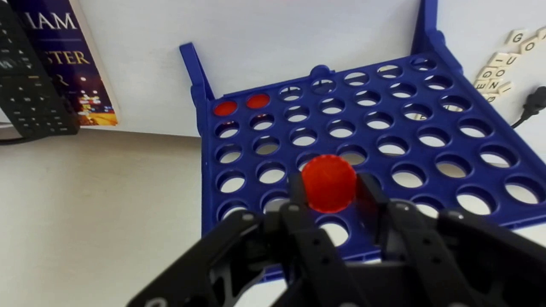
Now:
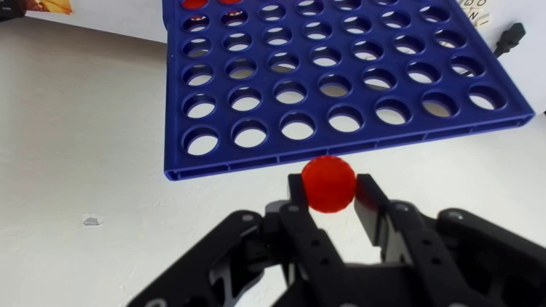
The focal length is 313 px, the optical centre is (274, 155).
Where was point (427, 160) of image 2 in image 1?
hidden
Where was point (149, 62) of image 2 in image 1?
[185, 154]
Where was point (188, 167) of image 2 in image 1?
hidden
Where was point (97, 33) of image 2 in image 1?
[136, 133]
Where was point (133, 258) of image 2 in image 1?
out of view
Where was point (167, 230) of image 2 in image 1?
out of view
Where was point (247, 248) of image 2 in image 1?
on the gripper
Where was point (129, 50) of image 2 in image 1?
[164, 145]
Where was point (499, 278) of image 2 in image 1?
on the gripper
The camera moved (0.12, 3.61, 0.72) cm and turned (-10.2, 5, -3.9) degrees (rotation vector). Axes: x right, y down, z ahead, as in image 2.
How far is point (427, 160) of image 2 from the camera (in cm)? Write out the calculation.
Same point in image 1: hidden, so can't triangulate
Depth by eye ≈ 61.0 cm
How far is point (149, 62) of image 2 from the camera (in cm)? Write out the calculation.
Same point in image 1: (185, 154)
Lens distortion: small
Corrected for the turn = (185, 154) rotated by (10.2, -5, 3.9) degrees = (155, 89)
Shift in y = 89 - 62 = 27 px
Pixels from centre = 89 - 155 = -66 px
Depth = (focal length × move down - pixels from centre × move ahead) / shift = (313 × 3.61 - (-66) × 0.72) / 27 = (1129.93 - (-47.52)) / 27 = 1177.45 / 27 = 43.6 cm
